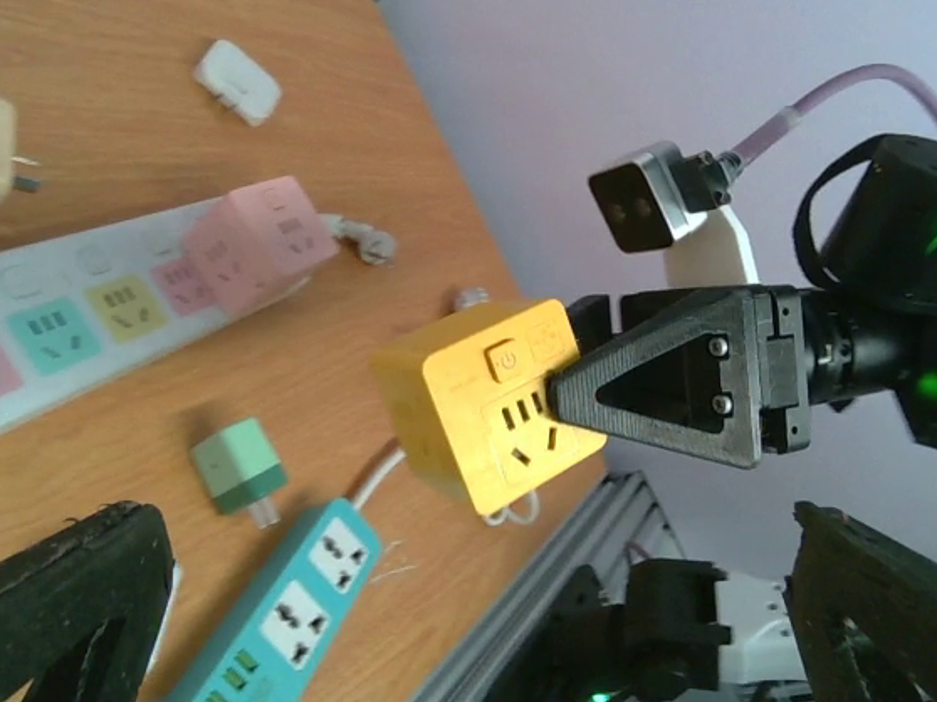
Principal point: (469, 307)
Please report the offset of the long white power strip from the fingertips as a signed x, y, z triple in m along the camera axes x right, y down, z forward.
(-0.210, -0.028, 0.228)

